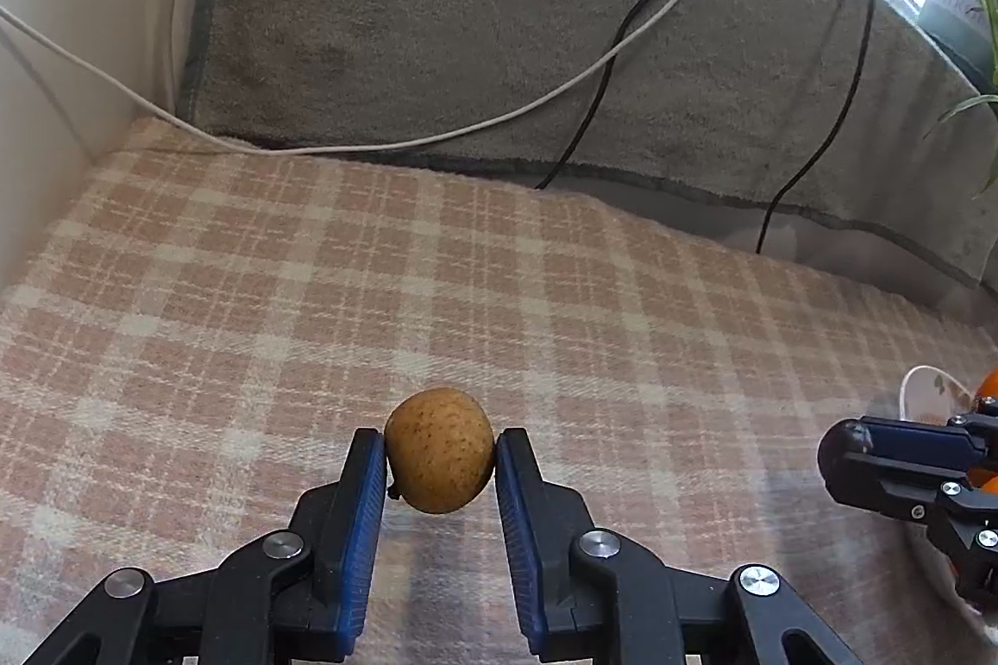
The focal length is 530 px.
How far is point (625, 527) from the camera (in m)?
0.159
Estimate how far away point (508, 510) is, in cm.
9.8
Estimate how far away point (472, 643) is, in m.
0.123
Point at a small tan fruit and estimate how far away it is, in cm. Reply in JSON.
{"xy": [439, 436], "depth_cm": 11.6}
